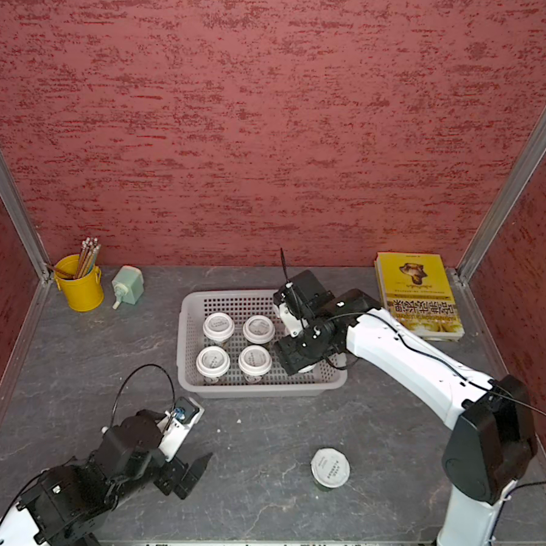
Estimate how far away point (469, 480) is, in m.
0.51
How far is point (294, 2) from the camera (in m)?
0.76
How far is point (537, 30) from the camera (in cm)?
80.8
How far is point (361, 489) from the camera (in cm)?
86.3
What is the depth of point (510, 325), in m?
1.08
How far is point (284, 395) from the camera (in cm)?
98.2
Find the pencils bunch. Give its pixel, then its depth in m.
(89, 251), 1.042 m
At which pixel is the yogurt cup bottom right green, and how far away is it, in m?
(330, 467), 0.823 m
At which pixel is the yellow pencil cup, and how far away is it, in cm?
(84, 293), 110.5 cm
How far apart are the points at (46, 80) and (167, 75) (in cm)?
24.3
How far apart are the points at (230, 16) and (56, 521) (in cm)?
83.4
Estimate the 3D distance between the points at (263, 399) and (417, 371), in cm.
48.7
